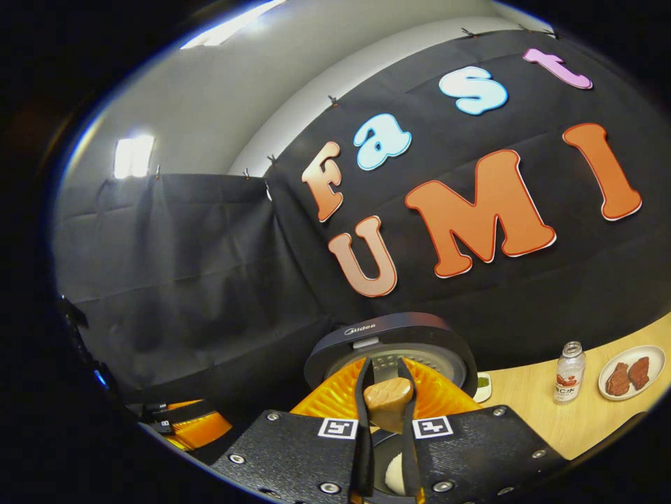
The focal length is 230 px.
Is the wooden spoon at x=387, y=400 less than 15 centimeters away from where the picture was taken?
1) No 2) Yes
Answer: 2)
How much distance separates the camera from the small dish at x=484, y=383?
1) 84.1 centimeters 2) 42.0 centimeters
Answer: 2)
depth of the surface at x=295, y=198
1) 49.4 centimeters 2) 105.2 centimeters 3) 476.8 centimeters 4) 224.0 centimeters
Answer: 2)
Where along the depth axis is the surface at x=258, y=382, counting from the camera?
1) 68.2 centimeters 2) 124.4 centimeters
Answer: 1)
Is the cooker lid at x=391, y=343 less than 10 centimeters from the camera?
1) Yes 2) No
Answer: 2)
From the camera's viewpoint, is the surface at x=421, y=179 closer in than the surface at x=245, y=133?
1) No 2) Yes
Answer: 2)
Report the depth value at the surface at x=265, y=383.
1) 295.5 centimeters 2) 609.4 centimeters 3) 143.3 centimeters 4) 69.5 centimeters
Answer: 4)
